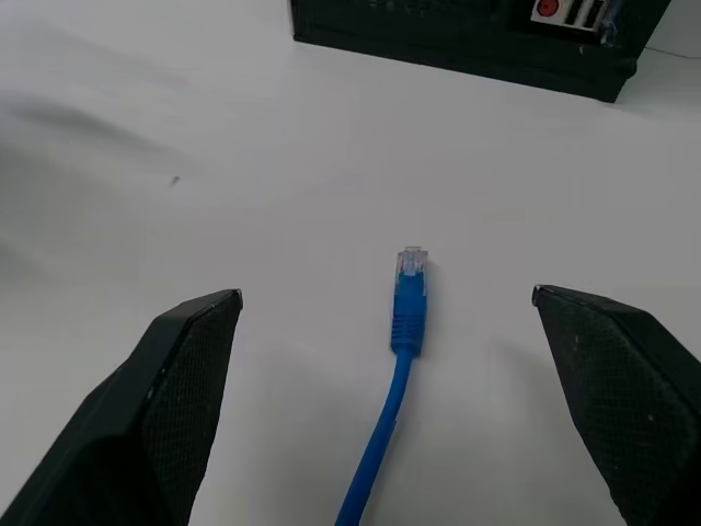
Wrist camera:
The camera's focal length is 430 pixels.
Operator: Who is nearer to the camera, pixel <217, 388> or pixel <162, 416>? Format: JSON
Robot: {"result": "pixel <162, 416>"}
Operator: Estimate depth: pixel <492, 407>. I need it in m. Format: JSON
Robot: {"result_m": 0.123}
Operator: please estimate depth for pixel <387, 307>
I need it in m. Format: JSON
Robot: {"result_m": 0.150}
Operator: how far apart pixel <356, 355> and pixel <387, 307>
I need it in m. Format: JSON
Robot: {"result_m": 0.021}
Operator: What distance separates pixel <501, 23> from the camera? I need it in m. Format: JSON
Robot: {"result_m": 0.219}
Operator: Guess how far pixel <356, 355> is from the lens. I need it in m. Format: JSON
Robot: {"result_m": 0.138}
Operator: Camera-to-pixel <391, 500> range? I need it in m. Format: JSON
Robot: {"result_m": 0.110}
